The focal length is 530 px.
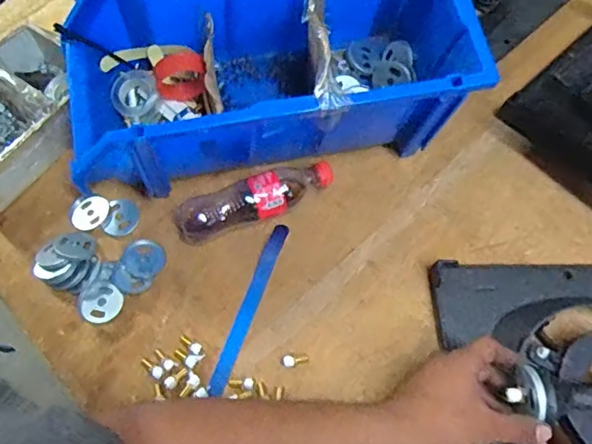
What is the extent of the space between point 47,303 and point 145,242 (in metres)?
0.136

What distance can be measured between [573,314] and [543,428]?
195mm

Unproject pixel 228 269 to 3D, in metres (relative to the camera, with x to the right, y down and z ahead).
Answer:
(-0.080, 0.056, 0.620)

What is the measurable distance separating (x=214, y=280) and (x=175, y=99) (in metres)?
0.230

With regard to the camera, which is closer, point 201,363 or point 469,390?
point 469,390

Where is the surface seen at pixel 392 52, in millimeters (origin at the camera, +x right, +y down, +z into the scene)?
(124, -222, 715)

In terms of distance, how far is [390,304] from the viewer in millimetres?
627

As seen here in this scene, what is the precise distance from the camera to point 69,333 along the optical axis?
0.592m

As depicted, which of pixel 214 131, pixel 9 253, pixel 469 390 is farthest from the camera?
pixel 9 253

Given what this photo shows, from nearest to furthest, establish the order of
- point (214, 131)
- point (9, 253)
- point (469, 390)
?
1. point (469, 390)
2. point (214, 131)
3. point (9, 253)

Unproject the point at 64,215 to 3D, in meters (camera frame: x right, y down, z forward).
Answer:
(-0.292, -0.009, 0.640)

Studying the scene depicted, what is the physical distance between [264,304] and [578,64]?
0.443 meters

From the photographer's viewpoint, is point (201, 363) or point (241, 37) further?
point (241, 37)

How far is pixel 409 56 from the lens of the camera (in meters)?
0.675

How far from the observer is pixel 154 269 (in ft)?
2.036

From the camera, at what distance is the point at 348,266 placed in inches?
25.17

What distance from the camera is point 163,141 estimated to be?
52.8cm

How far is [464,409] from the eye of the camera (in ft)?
1.521

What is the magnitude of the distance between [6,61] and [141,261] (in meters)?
0.330

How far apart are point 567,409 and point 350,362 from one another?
0.661ft

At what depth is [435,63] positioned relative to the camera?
2.121 ft

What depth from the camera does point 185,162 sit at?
605 millimetres

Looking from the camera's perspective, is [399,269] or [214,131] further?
[399,269]
